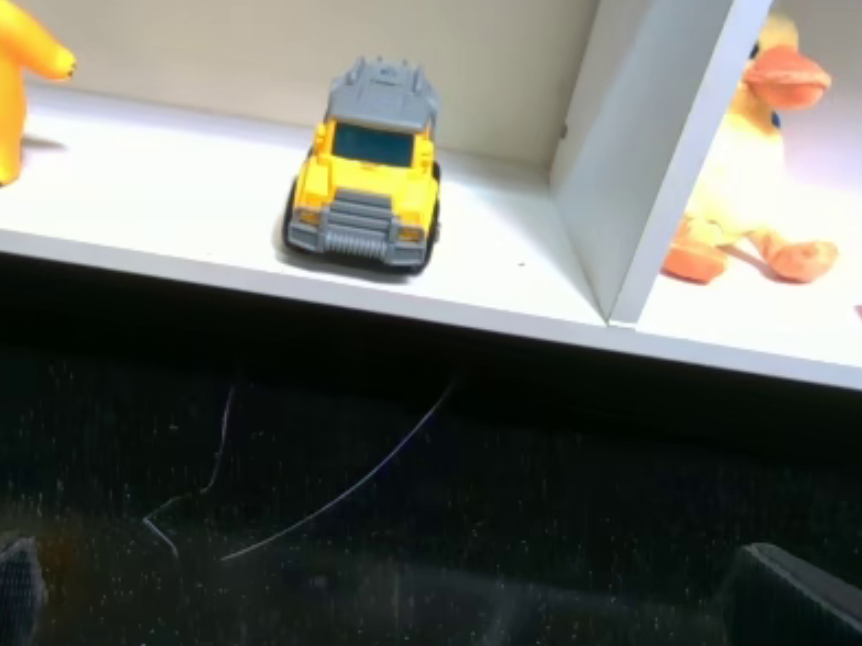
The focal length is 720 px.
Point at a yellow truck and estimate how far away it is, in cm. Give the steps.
Pixel: (366, 192)
Edge pixels: (311, 149), (438, 175)
Apparent size = √((438 - 311)² + (175 - 149)²) = 130 px
Actual size ≈ 5.1 cm
Depth = focal length · actual size / apparent size = 720 · 5.1 / 130 = 28.2 cm
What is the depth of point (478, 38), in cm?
41.0
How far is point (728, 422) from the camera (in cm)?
41.1
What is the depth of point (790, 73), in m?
0.317
